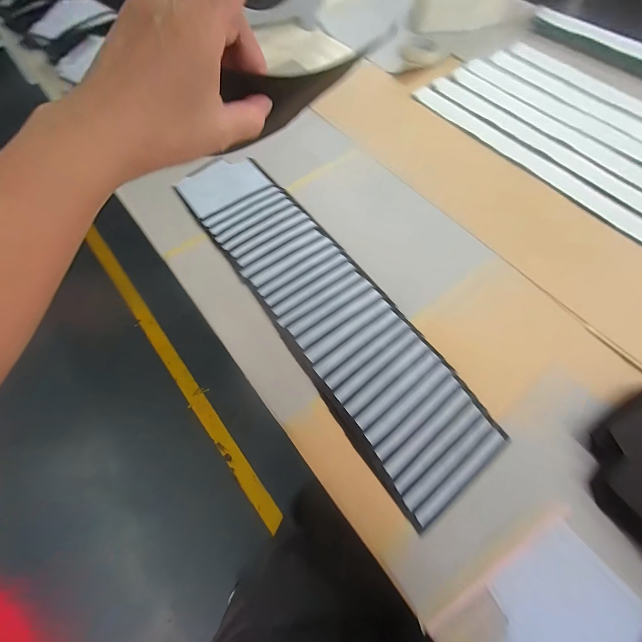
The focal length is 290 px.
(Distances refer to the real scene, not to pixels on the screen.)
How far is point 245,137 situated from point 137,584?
125.1cm

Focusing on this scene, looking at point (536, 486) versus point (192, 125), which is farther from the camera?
point (536, 486)

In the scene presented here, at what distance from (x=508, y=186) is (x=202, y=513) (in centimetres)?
131.4

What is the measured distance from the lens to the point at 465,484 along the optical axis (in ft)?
1.195

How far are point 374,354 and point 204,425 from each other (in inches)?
35.21

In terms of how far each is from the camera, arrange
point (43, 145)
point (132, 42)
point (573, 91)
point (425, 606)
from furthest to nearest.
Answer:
point (573, 91) > point (425, 606) > point (43, 145) > point (132, 42)

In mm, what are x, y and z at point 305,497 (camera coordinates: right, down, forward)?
(-26, 306, 504)

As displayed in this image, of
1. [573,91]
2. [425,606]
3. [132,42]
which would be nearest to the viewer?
[132,42]

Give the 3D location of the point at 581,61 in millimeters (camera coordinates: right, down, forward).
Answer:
(684, -682, 765)

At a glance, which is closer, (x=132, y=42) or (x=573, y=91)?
(x=132, y=42)

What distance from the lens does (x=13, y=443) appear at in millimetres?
826

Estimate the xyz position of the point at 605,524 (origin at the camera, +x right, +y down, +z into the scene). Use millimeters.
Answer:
(331, 237, 339)

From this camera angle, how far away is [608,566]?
1.067ft

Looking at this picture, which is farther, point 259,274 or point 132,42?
point 259,274

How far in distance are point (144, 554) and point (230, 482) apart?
308mm

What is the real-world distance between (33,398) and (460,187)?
1.339 m

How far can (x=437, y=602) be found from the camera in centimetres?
31.4

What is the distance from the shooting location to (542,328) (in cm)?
50.3

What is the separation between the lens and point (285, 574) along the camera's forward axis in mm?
412

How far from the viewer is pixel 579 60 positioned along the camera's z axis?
76.4cm

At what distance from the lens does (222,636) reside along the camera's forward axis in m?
0.380

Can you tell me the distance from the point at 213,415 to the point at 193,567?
1.509 feet

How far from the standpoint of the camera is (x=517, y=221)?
0.692 meters
